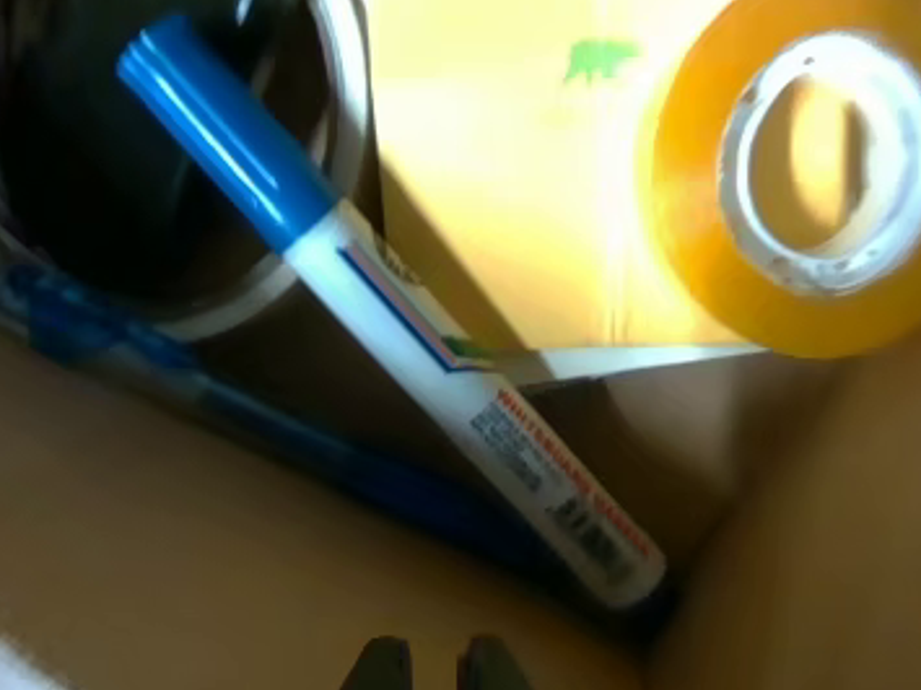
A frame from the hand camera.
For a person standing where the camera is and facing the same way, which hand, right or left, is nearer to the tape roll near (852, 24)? Right
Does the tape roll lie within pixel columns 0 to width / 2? No
